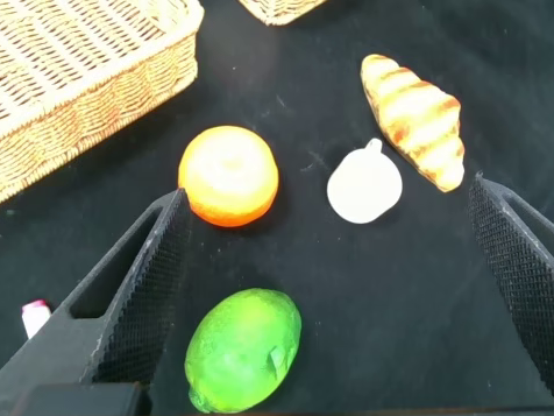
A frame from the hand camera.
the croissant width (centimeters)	6.7
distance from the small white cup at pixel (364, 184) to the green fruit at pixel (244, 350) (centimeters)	15.7
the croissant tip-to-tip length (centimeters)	14.0
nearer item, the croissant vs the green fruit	green fruit
